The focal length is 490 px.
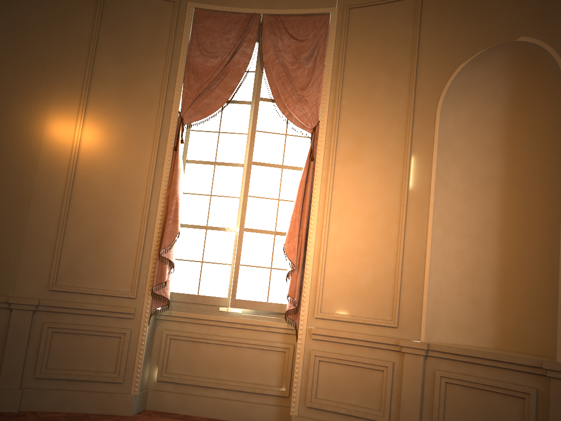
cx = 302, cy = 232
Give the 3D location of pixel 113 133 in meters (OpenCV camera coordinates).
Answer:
(-1.69, -0.89, 4.33)

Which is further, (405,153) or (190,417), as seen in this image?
(190,417)

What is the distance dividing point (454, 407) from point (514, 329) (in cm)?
77

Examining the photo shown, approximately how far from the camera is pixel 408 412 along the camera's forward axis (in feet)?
11.6

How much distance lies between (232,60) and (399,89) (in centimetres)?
157

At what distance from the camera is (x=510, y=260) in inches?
148

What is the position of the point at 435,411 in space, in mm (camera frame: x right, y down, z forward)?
(937, 1267, 3441)

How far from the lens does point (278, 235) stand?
4.41 meters

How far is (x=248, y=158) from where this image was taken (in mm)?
4463

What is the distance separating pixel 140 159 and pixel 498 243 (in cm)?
313

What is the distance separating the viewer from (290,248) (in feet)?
13.4

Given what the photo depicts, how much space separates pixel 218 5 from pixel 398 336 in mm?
3444

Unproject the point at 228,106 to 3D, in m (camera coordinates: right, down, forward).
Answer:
(-0.72, -1.22, 4.70)

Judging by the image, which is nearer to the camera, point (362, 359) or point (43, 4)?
point (362, 359)

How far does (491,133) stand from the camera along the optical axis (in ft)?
13.0

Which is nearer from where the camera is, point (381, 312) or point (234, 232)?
point (381, 312)

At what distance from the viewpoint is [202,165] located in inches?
183

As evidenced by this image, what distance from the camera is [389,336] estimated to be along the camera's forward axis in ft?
12.3

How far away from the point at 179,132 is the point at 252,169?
2.38 feet

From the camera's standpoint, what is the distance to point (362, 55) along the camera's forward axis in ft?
14.0

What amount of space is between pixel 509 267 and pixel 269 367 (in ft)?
7.12
